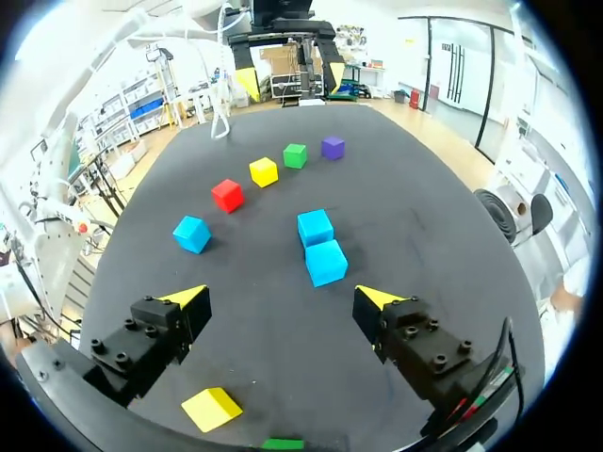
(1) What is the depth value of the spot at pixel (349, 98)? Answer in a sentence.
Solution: That's 3.34 meters.
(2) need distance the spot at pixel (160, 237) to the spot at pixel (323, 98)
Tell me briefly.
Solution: ~3.91 meters
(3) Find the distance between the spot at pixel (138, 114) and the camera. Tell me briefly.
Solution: 2.97 meters.
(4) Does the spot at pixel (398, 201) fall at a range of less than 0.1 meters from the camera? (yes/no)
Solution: No
